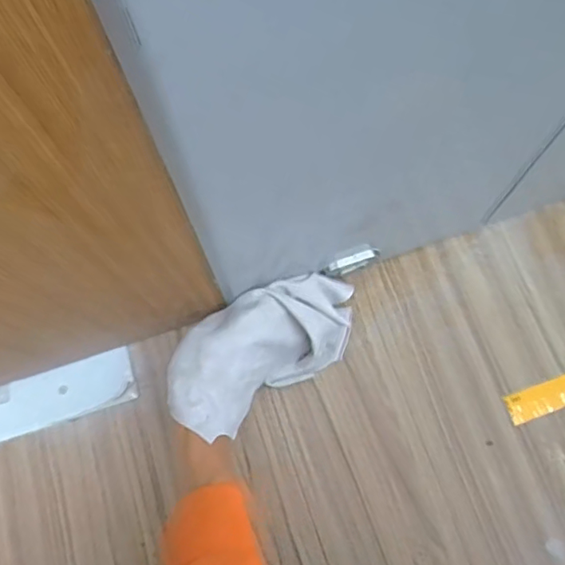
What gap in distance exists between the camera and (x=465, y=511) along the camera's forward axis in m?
0.545

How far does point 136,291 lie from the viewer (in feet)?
1.513

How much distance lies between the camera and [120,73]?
0.750 feet

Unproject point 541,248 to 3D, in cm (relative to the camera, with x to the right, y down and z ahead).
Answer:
(29.5, -3.9, 63.2)

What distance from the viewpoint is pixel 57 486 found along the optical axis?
562mm

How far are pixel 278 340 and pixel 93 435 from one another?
21.9cm

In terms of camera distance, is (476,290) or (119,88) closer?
(119,88)

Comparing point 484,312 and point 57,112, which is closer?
point 57,112

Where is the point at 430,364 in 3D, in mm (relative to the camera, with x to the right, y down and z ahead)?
(158, 87, 593)

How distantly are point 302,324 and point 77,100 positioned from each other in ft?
1.175

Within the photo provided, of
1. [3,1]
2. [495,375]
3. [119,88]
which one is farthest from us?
[495,375]

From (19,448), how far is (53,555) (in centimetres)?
11.0

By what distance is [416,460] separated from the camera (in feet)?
1.839

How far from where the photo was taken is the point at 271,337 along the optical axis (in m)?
0.539

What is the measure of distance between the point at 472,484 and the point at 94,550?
14.91 inches

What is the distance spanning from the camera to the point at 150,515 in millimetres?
551

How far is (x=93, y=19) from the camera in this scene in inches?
7.88

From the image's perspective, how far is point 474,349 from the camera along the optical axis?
597 millimetres

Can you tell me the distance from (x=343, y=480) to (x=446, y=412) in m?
0.128

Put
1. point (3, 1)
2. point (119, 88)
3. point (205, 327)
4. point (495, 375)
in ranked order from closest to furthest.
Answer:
1. point (3, 1)
2. point (119, 88)
3. point (205, 327)
4. point (495, 375)

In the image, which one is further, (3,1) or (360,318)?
(360,318)

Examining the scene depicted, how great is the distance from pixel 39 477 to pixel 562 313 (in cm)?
57.9

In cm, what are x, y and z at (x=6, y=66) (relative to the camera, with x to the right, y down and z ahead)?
(-10.3, -8.1, 20.7)
